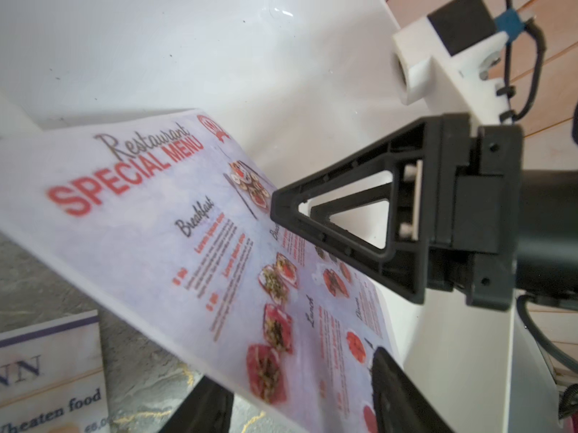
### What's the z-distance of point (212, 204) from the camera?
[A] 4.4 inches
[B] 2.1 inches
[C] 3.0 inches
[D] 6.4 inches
A

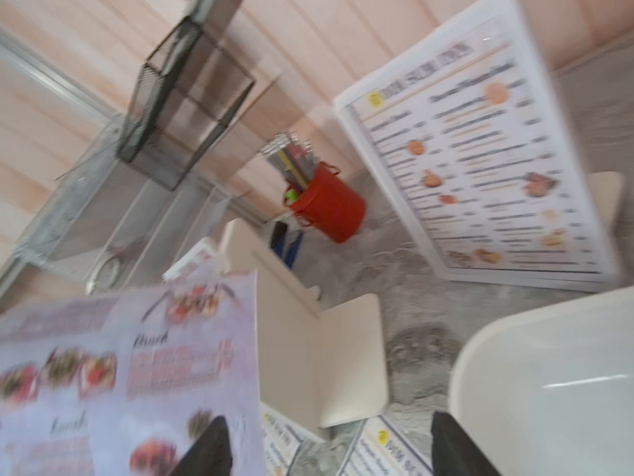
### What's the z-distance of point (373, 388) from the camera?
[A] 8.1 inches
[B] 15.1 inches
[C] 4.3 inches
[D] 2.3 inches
B

